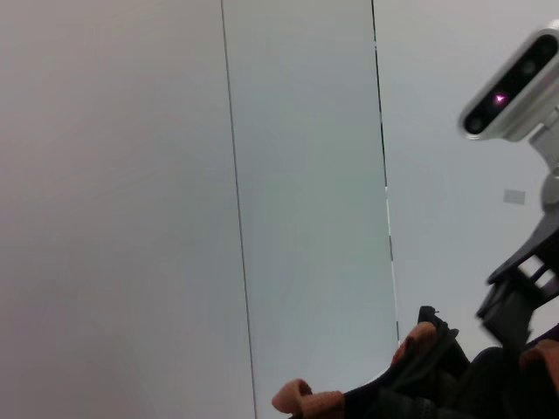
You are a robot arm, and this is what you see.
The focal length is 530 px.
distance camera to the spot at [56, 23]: 435 mm
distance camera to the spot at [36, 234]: 408 mm
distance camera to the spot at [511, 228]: 808 mm
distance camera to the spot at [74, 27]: 447 mm
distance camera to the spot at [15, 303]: 391 mm
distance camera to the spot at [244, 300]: 594 mm
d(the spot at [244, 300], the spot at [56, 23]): 331 mm
